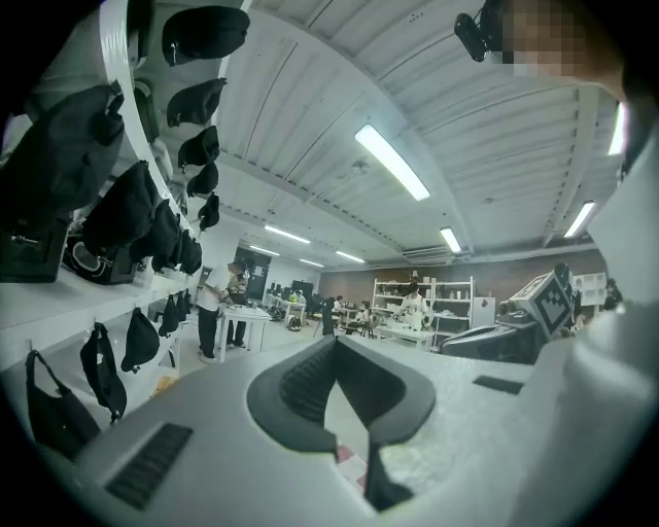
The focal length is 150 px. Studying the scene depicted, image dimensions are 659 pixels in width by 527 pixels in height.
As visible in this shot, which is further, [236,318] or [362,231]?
[362,231]

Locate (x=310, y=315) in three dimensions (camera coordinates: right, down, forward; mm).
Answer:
(-692, 1860, 5038)

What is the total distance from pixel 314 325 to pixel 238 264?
3.614m

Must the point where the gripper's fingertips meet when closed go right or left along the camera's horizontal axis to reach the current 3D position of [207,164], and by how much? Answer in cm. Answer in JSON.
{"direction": "left", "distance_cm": 56.5}

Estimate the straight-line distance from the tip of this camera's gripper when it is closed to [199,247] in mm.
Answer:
1393

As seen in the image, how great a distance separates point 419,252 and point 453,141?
335.5 cm

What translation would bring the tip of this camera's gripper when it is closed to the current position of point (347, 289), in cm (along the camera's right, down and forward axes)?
(54.5, 93.3, 502.1)

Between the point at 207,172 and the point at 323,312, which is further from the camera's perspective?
the point at 323,312

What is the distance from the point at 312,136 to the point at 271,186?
1.115 meters

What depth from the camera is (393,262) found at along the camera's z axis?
4943 mm

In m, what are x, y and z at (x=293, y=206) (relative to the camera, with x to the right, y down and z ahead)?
(-0.792, -1.160, 3.176)

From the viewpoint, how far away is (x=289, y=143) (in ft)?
5.494

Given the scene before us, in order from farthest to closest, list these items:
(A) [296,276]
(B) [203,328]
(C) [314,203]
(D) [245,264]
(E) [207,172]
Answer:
(A) [296,276], (C) [314,203], (D) [245,264], (B) [203,328], (E) [207,172]

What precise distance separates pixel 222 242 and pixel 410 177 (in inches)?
193.61

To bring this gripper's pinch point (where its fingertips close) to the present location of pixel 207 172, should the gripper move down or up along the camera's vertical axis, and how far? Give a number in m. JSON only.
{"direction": "up", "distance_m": 0.549}

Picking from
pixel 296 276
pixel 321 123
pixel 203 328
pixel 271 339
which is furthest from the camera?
pixel 296 276

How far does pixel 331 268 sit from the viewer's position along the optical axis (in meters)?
5.370

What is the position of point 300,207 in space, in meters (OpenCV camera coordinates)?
(-0.657, -1.133, 3.181)

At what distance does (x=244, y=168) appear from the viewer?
196.8 cm

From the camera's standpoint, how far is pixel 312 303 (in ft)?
15.830

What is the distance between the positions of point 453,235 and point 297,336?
4.047m

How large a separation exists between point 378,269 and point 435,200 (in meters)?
3.244

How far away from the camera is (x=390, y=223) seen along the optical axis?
326.7 cm

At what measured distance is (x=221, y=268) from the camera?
1.854 meters

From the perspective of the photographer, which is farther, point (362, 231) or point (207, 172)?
point (362, 231)

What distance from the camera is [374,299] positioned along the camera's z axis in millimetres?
4859

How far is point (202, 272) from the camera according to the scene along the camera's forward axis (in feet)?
12.500
